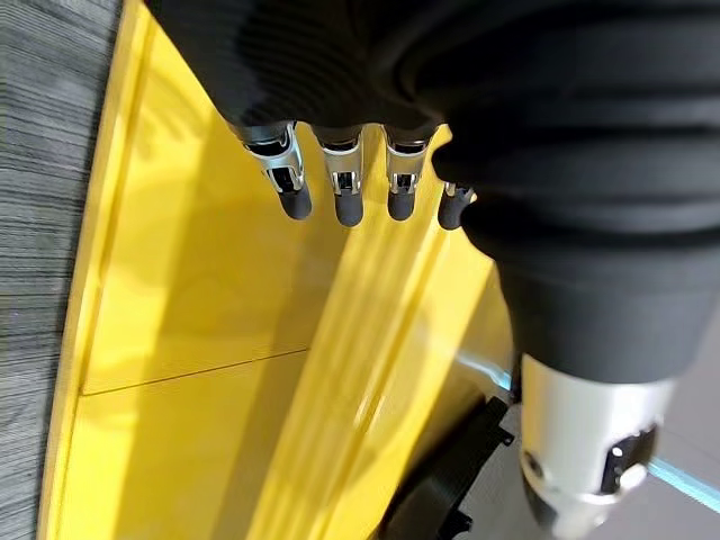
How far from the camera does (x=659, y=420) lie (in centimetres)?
6.8

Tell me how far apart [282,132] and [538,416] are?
104 millimetres

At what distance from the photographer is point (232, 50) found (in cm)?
7.1

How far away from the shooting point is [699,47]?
38mm

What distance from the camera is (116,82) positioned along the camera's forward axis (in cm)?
45.2

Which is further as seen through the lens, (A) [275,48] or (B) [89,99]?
(B) [89,99]

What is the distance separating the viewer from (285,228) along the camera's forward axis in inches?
26.84

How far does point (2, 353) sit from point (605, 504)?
662 mm

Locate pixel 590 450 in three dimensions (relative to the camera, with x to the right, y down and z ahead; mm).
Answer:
(44, 32, 70)

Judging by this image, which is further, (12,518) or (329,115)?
(12,518)

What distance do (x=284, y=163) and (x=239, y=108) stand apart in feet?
0.147

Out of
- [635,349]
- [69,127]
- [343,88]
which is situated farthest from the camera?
[69,127]

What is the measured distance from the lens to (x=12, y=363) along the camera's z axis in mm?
475

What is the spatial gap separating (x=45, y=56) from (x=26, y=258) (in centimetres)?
24.6

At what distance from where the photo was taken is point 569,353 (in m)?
0.062

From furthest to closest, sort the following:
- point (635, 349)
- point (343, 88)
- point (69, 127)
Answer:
point (69, 127) > point (343, 88) > point (635, 349)

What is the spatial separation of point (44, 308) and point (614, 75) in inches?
25.51

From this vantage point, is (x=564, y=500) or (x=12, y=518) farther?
(x=12, y=518)

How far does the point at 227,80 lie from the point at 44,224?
543 millimetres

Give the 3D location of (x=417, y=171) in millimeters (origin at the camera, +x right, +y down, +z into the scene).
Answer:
(22, -52, 154)

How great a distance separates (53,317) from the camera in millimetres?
492

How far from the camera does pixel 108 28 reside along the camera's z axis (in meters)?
0.441

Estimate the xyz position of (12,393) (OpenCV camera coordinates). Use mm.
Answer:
(-492, 143, 484)
